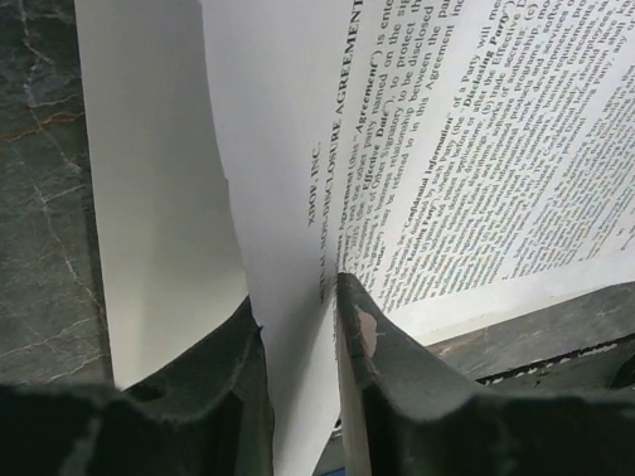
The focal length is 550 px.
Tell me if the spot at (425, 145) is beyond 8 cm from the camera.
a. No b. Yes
b
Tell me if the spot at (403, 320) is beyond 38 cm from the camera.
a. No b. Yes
a
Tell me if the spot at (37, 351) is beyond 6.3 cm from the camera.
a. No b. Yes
b
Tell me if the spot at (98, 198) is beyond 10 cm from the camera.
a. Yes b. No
a
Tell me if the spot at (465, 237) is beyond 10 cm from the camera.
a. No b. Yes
b
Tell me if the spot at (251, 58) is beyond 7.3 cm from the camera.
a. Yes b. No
a
